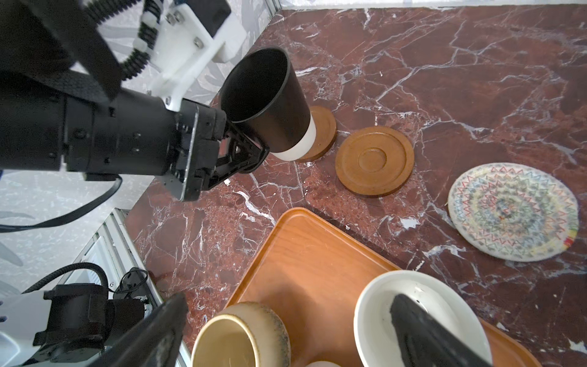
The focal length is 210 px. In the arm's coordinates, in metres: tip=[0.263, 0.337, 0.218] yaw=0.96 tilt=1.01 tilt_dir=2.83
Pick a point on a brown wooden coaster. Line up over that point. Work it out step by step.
Brown wooden coaster: pixel (325, 121)
Going straight down, the gripper lands at: (352, 300)
Gap right in the picture ≈ -0.005 m
Gap up in the picture ≈ 0.269 m
Picture right, in the arm's axes = (cos(yaw), sin(yaw)) = (cos(0.96), sin(0.96)) = (0.574, 0.819)
Picture up, in the arm's axes = (-sin(yaw), cos(yaw)) = (-0.819, 0.574)
Move = gap right × picture right + gap up × picture up = -0.005 × (0.574, 0.819) + 0.269 × (-0.819, 0.574) = (-0.223, 0.150) m
Goal = tip + move = (0.263, 0.337) + (-0.223, 0.150) = (0.040, 0.487) m
Distance to move = √((-0.223)² + 0.150²) = 0.269 m
Lined up already (within 0.02 m)? 0.269 ≥ 0.02, so no
